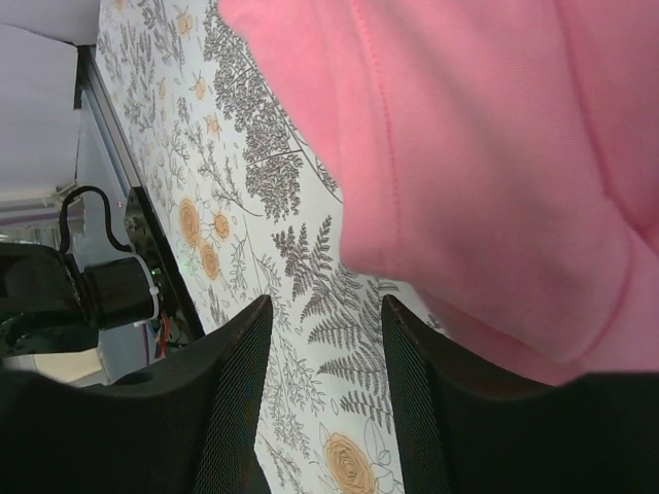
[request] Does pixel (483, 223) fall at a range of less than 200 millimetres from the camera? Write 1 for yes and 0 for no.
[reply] 1
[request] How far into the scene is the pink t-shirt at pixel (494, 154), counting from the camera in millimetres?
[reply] Around 111 millimetres.
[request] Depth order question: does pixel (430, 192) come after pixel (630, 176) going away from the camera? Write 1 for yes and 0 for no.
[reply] 1
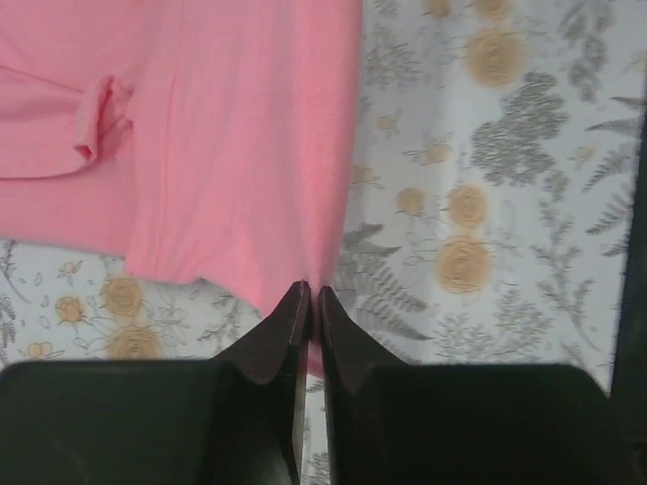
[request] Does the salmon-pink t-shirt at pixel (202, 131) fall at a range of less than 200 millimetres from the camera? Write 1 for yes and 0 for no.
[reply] 0
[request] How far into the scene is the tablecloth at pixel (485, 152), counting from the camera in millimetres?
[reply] Around 276 millimetres.
